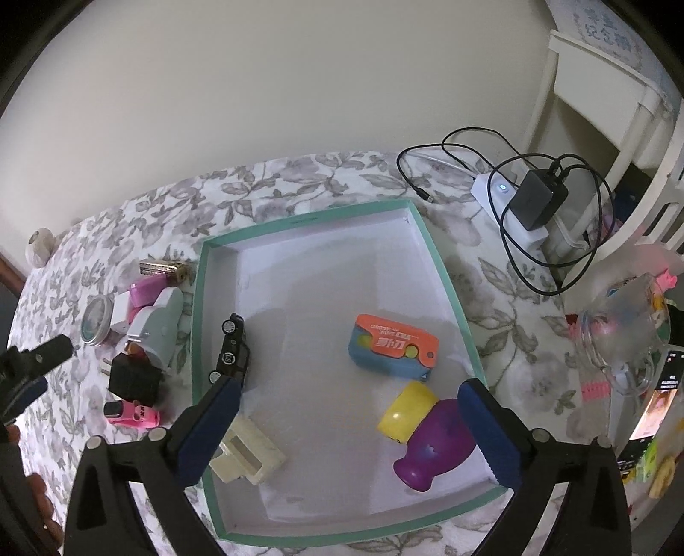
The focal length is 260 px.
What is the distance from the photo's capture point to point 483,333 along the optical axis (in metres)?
0.22

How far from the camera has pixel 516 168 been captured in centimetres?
36.4

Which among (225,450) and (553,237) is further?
(553,237)

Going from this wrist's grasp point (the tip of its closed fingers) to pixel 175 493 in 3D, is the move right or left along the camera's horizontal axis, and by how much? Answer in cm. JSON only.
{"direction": "left", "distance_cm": 4.3}

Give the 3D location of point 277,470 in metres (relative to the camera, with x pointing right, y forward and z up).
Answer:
(-0.056, 0.177, -0.137)

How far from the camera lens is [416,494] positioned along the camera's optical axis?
16.3cm

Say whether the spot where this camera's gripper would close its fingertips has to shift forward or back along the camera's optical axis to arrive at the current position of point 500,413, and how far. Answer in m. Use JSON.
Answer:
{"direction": "back", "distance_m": 0.054}

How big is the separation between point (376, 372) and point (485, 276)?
15.3 cm

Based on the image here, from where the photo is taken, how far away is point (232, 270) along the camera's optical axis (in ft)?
0.87

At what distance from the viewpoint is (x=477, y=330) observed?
0.735 ft

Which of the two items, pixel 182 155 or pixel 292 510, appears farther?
pixel 182 155

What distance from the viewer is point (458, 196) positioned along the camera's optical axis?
12.03 inches

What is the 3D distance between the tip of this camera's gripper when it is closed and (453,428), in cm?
7.4

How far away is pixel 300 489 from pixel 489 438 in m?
0.16

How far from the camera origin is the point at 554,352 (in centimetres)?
20.6

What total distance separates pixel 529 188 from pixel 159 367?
42.5 centimetres

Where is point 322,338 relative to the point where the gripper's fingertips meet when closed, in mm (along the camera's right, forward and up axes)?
(-22, 98, 5)

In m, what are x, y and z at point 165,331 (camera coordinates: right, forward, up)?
(-0.180, 0.216, -0.029)

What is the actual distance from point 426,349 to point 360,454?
98 millimetres

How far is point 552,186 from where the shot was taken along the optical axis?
187mm

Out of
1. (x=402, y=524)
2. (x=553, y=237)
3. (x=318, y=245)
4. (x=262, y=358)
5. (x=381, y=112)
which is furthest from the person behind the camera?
(x=381, y=112)

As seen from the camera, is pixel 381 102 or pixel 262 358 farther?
pixel 381 102

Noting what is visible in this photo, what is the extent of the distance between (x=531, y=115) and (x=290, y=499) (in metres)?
0.61

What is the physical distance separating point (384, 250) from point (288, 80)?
0.30 metres

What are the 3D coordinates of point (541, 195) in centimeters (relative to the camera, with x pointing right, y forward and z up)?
(20.0, 19.9, 10.9)

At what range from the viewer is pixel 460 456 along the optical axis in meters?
0.13

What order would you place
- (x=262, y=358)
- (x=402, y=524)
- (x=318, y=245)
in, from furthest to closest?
(x=318, y=245) > (x=262, y=358) > (x=402, y=524)
